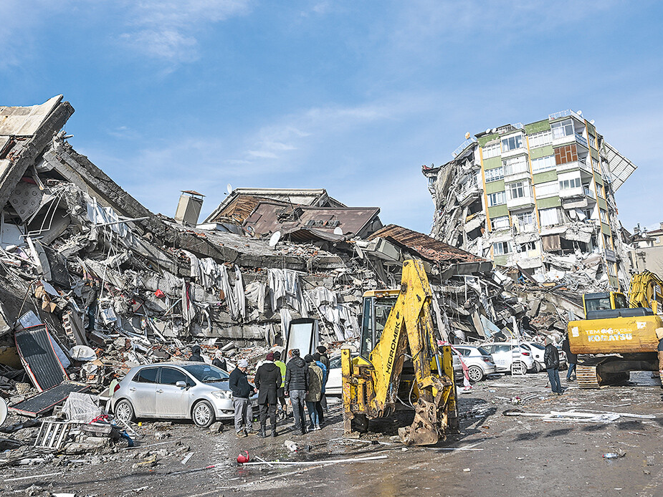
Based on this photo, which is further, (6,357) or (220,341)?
(220,341)

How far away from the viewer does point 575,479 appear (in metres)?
5.74

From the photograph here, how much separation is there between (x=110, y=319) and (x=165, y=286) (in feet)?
8.67

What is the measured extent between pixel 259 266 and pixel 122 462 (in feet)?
50.0

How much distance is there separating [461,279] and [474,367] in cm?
1315

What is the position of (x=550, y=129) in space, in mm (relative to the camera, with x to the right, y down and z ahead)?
(22198, -11995, 54523)

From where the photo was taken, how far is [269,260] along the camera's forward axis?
946 inches

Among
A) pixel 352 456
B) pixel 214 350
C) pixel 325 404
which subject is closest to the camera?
pixel 352 456

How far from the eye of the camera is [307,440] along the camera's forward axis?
9.62 metres

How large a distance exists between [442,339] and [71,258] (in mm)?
16034

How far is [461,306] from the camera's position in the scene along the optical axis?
30734 millimetres

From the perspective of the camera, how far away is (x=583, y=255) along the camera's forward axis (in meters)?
51.4

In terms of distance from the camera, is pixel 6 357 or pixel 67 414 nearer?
pixel 67 414

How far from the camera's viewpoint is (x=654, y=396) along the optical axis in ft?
40.7

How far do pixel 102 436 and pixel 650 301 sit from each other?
14890mm

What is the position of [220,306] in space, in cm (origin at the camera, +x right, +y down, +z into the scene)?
(-429, 226, 2113)

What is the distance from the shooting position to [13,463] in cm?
865

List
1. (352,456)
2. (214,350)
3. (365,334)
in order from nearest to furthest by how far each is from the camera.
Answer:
1. (352,456)
2. (365,334)
3. (214,350)

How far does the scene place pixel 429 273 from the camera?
29374 mm

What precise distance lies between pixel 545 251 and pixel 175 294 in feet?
138

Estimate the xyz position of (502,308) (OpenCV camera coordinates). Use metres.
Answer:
(10.72, 3.74, 33.77)

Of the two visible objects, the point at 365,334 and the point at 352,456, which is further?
the point at 365,334

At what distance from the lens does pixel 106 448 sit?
9.45m
